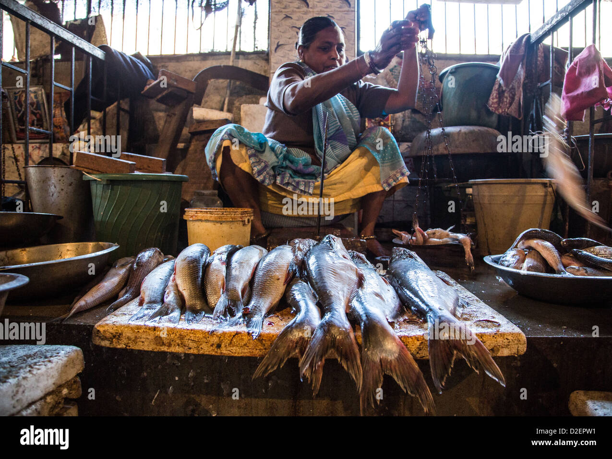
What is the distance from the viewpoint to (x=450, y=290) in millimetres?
1989

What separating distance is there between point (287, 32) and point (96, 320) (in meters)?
5.09

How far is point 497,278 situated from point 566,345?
1235 millimetres

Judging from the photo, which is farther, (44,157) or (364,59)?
(44,157)

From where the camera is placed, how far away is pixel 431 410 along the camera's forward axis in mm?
1144

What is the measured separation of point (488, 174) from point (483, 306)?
4.19 metres

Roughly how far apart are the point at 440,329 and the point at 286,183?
2.37m

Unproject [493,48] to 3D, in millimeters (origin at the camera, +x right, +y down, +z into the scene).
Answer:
(3591, -3466, 6759)

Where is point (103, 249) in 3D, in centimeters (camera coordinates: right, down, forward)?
(-151, 15, 265)

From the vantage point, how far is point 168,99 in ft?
20.2

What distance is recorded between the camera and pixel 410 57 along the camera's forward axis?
12.4ft

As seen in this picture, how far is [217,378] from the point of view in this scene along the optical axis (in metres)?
1.78

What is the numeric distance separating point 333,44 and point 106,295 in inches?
126

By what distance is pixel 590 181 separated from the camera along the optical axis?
13.2ft

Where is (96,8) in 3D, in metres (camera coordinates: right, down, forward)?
(-4.11, -4.34, 6.99)

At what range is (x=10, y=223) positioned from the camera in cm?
260

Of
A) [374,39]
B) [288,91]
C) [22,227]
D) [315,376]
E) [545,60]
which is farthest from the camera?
[374,39]

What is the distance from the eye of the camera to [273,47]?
5464 mm

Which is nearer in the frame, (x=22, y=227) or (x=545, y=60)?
(x=22, y=227)

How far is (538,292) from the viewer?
2128 mm

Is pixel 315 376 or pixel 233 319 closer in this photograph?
pixel 315 376

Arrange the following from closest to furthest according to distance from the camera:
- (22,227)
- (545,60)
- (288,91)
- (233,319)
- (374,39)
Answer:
(233,319)
(22,227)
(288,91)
(545,60)
(374,39)

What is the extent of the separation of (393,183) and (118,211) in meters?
2.65
